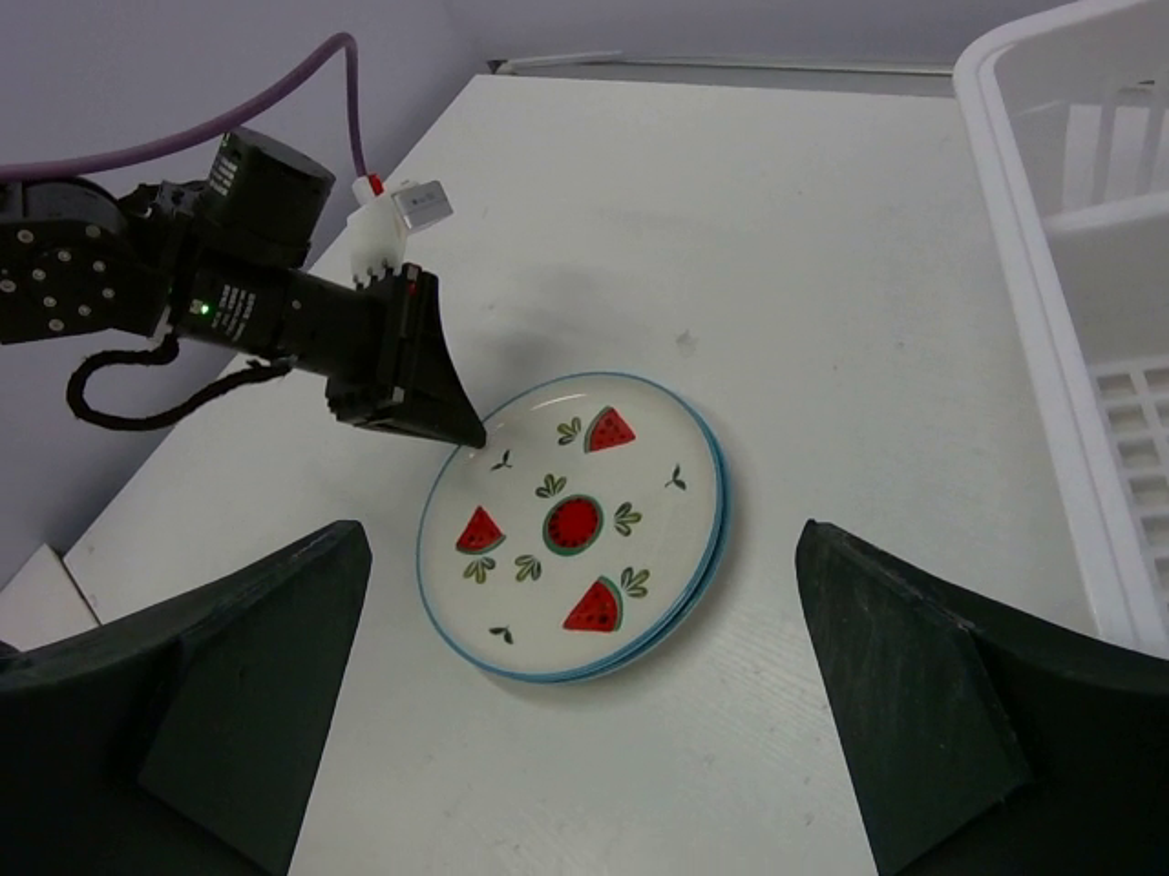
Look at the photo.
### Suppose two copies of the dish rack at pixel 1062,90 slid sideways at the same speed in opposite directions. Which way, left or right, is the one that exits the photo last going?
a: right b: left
b

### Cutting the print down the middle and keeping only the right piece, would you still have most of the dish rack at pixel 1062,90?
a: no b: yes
b

